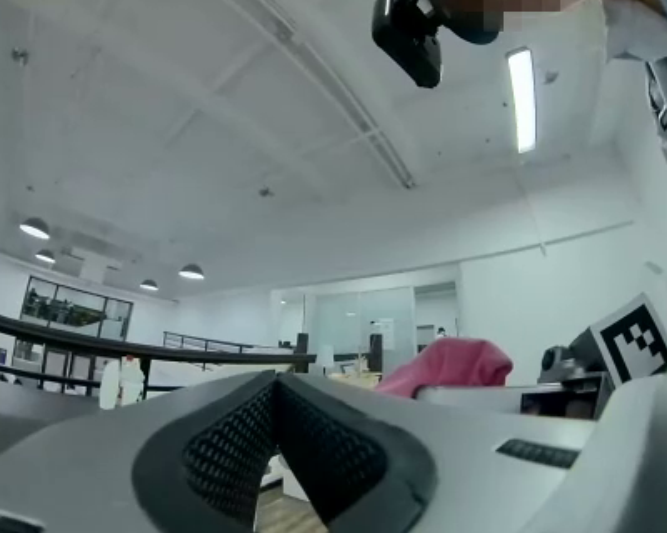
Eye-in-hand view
distance from camera to the spot at pixel (x=446, y=115) (feet)? Digits only.
8.5
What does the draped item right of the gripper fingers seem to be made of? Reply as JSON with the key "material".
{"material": "fabric"}
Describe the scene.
A wide-angle view looks up into a large, bright indoor space with a white ceiling, round hanging lamps and a long strip light. Black textured gripper fingers are in the foreground, with a draped pink cloth and a black-and-white square marker to the right. Dark railings, glass partitions and an upper window are in the background.
From the camera, how far is the spot at pixel (x=165, y=323) (feet)? Digits only.
20.0
The cloth at (x=451, y=363) is how far from the camera (feet)? Digits only.
0.6
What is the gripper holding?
Nothing
What depth does the camera see the spot at pixel (x=127, y=392) at (feet)? Digits only.
2.5
